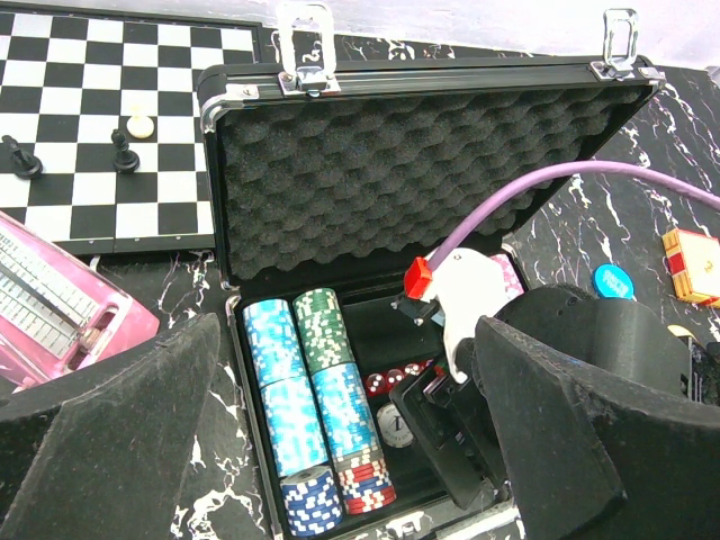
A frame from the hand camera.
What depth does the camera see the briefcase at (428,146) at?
About 11.7 in.
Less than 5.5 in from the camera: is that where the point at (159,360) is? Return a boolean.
true
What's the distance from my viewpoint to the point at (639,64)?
11.1 in from the camera.
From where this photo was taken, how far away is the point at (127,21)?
It's about 19.7 in away.
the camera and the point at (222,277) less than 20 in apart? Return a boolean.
true
